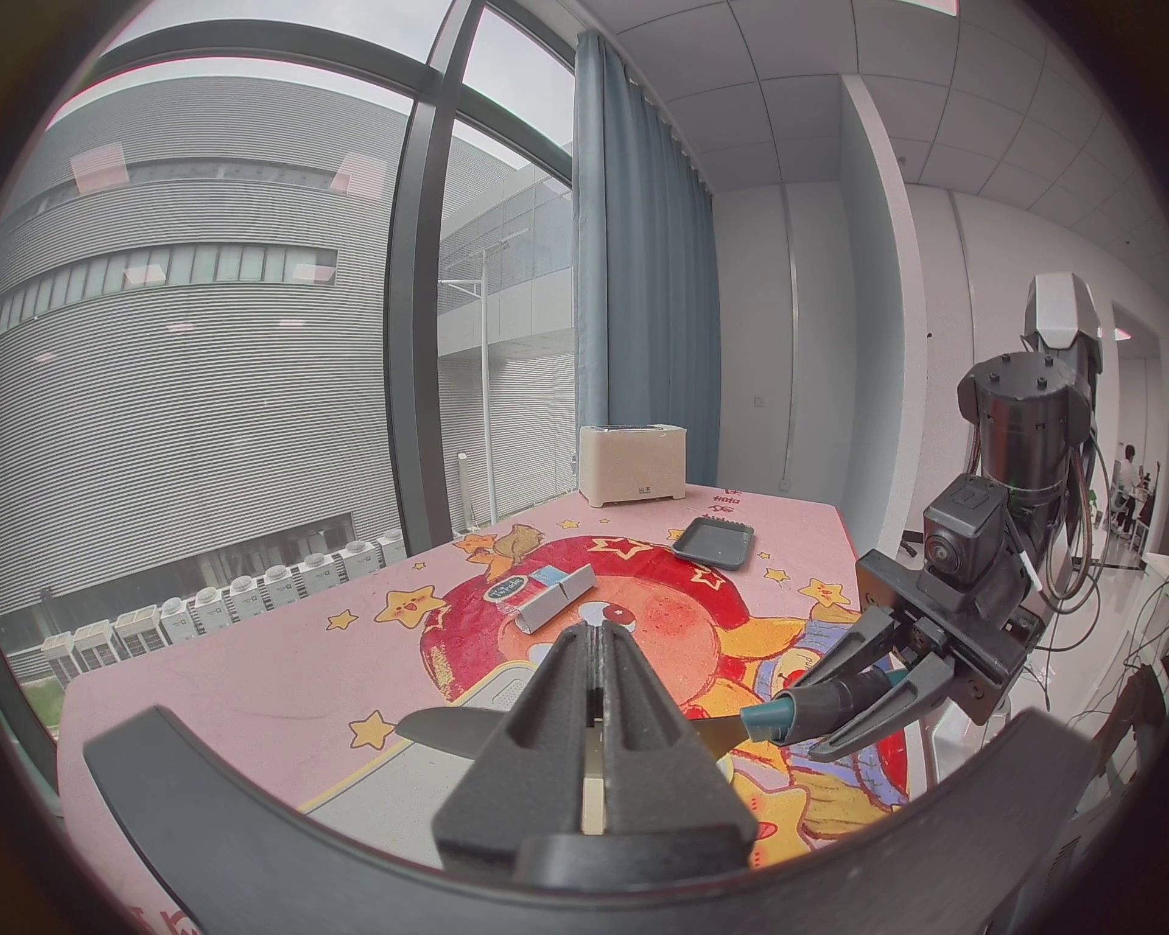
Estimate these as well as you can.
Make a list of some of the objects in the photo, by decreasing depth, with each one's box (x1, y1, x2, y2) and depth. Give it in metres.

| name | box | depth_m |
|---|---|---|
| blue curtain | [573, 33, 721, 485] | 1.062 |
| street lamp | [438, 228, 528, 525] | 0.914 |
| white air conditioner unit | [376, 530, 407, 567] | 0.798 |
| white air conditioner unit | [339, 540, 381, 581] | 0.723 |
| beige toaster | [578, 424, 686, 507] | 0.656 |
| white air conditioner unit | [299, 553, 340, 596] | 0.633 |
| dark gray tray | [673, 516, 754, 570] | 0.474 |

